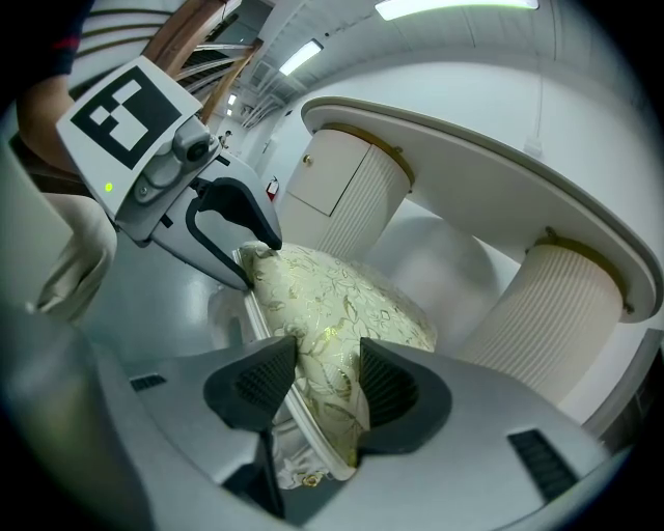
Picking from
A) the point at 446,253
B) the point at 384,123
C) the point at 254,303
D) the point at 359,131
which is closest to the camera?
the point at 254,303

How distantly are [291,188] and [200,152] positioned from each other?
39.3 cm

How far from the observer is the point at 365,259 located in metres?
0.871

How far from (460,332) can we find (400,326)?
2.046 ft

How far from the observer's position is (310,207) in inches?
16.57

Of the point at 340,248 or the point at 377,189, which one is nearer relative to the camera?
the point at 377,189

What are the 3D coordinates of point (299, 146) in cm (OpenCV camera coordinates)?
(-39.4, -147.1, 171.3)

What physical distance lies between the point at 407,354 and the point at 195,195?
0.595 feet

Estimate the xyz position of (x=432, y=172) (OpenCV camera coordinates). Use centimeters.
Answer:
(27.3, -24.0, 34.3)

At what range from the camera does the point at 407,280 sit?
2.301ft

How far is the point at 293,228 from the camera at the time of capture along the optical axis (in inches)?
17.82

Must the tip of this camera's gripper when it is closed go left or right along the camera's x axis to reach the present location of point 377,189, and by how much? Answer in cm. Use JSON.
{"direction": "right", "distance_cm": 13.6}

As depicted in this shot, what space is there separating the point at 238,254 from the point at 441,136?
39.1cm

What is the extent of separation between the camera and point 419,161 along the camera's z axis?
33.3 centimetres

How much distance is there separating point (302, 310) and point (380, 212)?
40.7 centimetres

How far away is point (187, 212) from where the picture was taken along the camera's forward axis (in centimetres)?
9.5

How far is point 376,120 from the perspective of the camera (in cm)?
27.0

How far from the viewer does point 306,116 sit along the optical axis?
1.320 feet

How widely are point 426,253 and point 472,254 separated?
7.86 inches

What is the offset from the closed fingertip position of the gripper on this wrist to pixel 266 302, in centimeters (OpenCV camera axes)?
(-5.1, -1.6, 2.7)

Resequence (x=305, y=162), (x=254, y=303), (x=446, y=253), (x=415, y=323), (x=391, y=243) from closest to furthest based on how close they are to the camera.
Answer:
(x=254, y=303) < (x=415, y=323) < (x=305, y=162) < (x=446, y=253) < (x=391, y=243)

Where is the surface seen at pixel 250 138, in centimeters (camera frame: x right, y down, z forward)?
(-297.5, -461.8, 456.7)

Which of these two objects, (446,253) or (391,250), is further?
(391,250)

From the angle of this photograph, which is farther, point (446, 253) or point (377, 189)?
point (446, 253)

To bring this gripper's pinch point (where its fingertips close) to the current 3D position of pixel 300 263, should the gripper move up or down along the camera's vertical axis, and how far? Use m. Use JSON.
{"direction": "up", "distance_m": 0.051}

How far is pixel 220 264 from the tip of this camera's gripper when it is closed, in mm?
101

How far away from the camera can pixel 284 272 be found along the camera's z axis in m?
0.156
